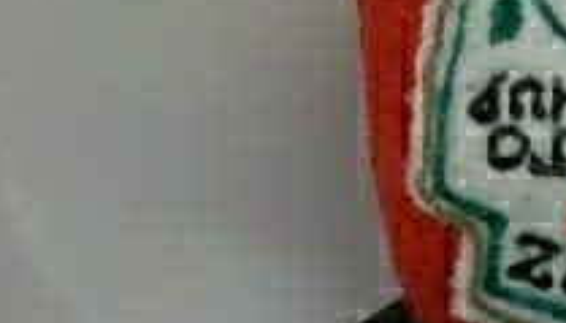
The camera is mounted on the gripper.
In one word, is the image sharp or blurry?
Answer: Blurry
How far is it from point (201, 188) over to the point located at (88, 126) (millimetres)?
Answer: Approximately 30 millimeters
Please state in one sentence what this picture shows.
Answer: The picture shows part of a red item with a green-bordered, pale label against a plain greyish surface.
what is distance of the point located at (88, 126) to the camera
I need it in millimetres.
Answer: Approximately 207 millimeters
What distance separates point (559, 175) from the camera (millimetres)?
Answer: Approximately 104 millimeters
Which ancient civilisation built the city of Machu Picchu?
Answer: Machu Picchu was built by the Inca civilisation.
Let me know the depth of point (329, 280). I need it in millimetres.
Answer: Approximately 199 millimeters
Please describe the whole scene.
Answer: A red object with a pale label enters the view from the right, and the label has a green border and dark lettering. The rest of the view is mostly a plain, pale grey surface. A small dark area is visible at the bottom edge, beside the red object.
